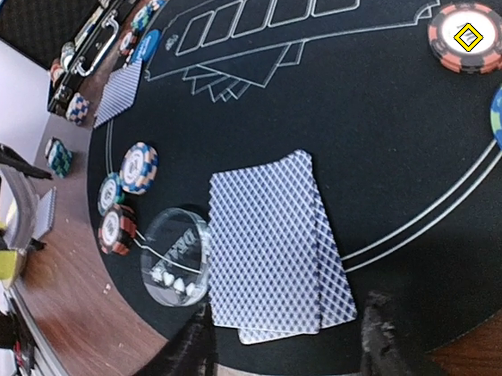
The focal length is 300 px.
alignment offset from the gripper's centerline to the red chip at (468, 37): 0.083 metres right, 0.093 metres up
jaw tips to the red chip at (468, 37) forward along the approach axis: 0.064 metres
